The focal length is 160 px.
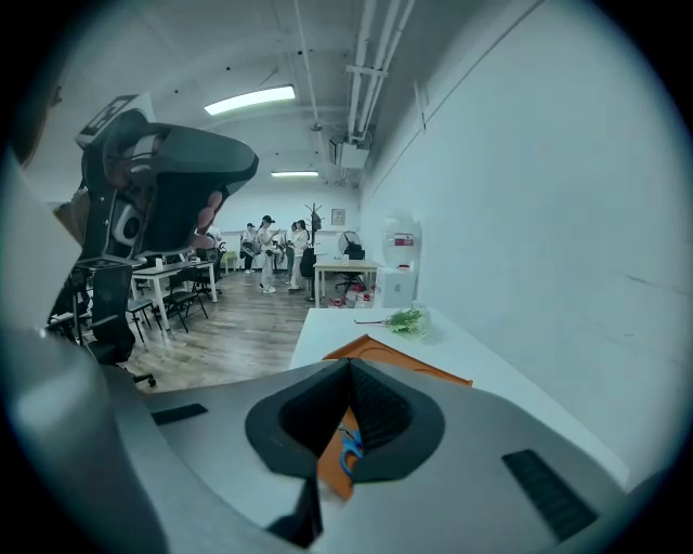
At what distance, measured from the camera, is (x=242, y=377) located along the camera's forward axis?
111.7 centimetres

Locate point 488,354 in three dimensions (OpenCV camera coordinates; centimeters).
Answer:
(43.9, 24.1, 39.5)

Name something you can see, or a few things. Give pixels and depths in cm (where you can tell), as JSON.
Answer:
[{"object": "container", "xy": [393, 358], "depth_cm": 30.8}, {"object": "scissors", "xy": [349, 447]}]

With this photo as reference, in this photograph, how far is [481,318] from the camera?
636 mm

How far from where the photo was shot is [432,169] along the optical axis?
1033 millimetres

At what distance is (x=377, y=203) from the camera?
110.48 inches

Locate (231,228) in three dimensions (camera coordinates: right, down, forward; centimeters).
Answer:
(-405.9, -169.4, 476.9)

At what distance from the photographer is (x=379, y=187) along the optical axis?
2.666 meters

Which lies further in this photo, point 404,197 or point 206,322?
point 206,322

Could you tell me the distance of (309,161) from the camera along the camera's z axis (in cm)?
387.5

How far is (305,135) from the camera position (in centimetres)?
282.2

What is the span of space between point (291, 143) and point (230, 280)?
381.7 centimetres

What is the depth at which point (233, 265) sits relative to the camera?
4.825 meters

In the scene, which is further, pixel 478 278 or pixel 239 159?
pixel 478 278

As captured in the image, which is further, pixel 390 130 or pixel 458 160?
pixel 390 130

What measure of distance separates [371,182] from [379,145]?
796 mm

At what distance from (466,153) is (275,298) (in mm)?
3272

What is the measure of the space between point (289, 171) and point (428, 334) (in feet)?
15.220
